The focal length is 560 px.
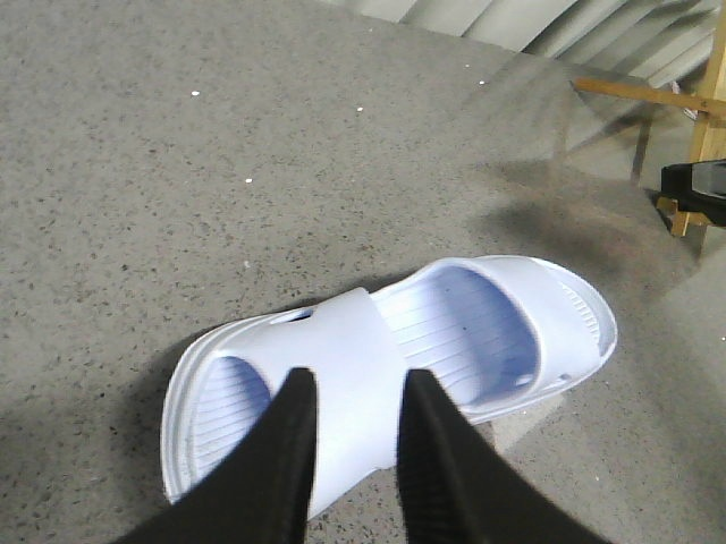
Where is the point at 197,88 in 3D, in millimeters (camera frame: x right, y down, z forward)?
(-112, -108, 378)

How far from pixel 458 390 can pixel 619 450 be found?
25.9 cm

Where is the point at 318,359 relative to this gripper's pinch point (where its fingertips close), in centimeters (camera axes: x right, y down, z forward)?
(-2.1, 1.9, 14.9)

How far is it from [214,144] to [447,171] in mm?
250

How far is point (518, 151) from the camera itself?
2.193ft

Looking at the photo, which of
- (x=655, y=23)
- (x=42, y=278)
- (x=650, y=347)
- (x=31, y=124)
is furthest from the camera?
(x=655, y=23)

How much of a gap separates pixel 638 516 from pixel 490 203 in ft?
0.982

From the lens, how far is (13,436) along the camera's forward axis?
0.222 m

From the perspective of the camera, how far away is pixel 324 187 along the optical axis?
0.413m

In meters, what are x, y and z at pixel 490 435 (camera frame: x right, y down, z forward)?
(0.089, 0.131, 0.396)

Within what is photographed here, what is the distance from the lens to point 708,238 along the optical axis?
0.990 m

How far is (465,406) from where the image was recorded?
1.023 ft

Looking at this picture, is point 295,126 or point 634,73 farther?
point 634,73

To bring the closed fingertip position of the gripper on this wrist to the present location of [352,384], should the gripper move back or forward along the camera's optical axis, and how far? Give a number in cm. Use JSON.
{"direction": "forward", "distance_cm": 14.9}

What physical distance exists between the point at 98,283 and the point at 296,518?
0.789 ft

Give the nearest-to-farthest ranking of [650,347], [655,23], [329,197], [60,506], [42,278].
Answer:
[60,506] < [42,278] < [329,197] < [650,347] < [655,23]

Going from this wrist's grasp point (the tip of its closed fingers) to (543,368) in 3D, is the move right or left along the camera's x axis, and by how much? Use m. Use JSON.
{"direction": "right", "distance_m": 0.095}

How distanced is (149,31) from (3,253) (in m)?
0.192

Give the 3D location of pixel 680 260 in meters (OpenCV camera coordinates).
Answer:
(0.466, 0.016, 0.833)

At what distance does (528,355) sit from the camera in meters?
0.312

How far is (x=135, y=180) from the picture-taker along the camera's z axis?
1.028 ft

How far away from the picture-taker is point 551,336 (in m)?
0.329

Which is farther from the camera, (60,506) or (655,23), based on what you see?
(655,23)

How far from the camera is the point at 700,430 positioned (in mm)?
606

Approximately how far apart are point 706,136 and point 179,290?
79.7 centimetres

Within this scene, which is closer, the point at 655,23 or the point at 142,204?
the point at 142,204

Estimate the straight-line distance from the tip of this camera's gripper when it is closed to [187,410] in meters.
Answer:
0.139
